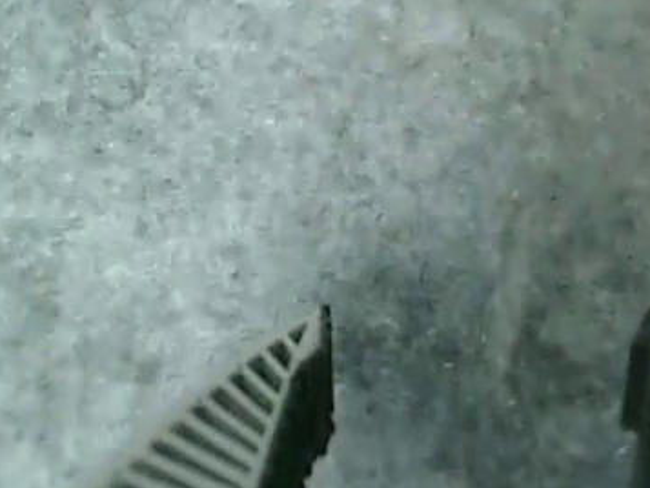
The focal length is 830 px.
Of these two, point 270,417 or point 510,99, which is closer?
point 270,417

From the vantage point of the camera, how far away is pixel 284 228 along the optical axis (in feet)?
0.477

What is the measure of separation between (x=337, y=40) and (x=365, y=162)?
0.074 ft

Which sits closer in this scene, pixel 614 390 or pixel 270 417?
pixel 270 417

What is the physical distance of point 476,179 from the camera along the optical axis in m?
0.144

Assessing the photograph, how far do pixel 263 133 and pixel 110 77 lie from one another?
0.094 feet

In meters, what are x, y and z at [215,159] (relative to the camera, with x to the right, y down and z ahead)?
(-0.019, -0.015, 0.146)

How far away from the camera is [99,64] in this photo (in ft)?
0.483

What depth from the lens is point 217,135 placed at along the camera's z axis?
0.481 ft

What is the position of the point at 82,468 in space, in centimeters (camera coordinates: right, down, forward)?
(-4.0, 3.7, 14.5)

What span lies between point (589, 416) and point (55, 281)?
0.094 m

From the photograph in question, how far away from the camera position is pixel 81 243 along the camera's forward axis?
14.7 cm

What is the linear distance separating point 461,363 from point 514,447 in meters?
0.017

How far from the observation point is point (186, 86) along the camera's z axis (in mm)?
147

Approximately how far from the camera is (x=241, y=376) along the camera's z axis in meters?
0.112

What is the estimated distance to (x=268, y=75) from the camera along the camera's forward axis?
146mm

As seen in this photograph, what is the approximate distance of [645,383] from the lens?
106mm

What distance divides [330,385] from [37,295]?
5.5cm

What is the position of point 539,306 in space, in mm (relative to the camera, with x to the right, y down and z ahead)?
(37, 11, 143)

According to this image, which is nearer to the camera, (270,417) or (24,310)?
(270,417)

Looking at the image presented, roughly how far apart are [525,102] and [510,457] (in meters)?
0.062
